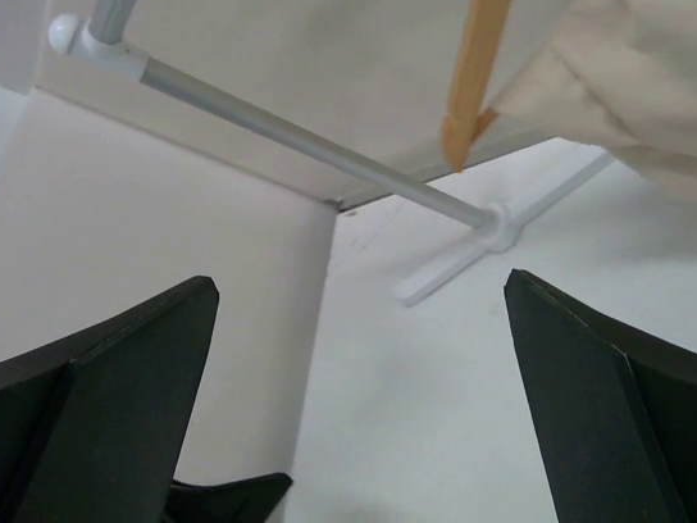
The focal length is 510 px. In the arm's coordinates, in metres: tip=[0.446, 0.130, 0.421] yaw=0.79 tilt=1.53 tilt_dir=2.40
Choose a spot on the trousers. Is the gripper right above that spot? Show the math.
Trousers: at (672, 49)
Spot straight below the gripper: right of the image
Offset right in the image: about 0.076 m (measured in the arm's xy plane; from this camera angle, the point appears left of the landing spot)
Offset up in the image: about 0.164 m
Image right, in the arm's axes = (cos(yaw), sin(yaw)) = (cos(0.79), sin(0.79)) = (0.704, 0.710)
Image up, in the arm's axes = (-sin(yaw), cos(yaw)) = (-0.710, 0.704)
Move = offset right * image right + offset up * image up = 0.076 * (0.704, 0.710) + 0.164 * (-0.710, 0.704) = (-0.063, 0.169) m
New position = tip + move = (0.446, 0.130) + (-0.063, 0.169) = (0.383, 0.299) m
Distance to move = sqrt((-0.063)^2 + 0.169^2) = 0.180 m
Lined up (within 0.02 m)? 0.180 >= 0.02, so no
